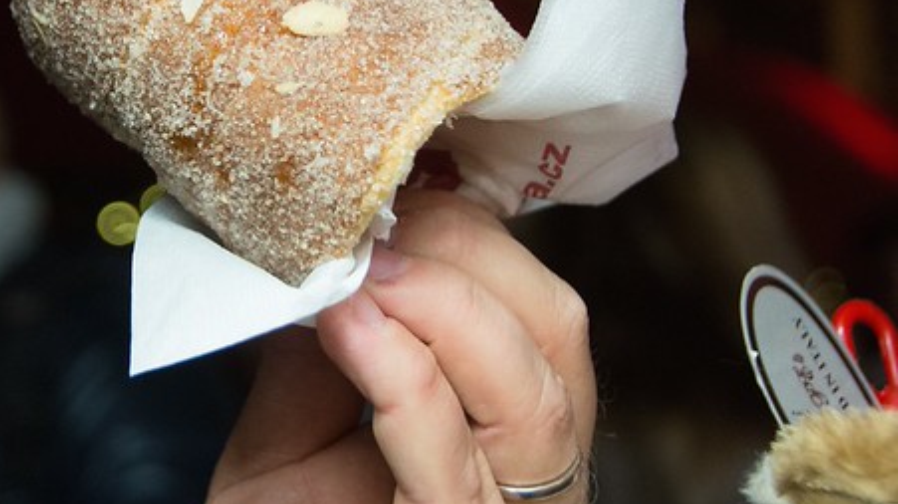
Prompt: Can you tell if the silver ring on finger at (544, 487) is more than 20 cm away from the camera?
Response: Yes

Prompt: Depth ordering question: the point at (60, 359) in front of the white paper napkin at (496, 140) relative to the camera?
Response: No

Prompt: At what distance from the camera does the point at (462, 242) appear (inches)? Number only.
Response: 17.5

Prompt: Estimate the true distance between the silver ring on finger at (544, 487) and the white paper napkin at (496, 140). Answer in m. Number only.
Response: 0.084

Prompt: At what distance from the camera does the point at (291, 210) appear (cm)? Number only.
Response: 41.6

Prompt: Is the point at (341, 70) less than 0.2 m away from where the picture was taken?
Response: No

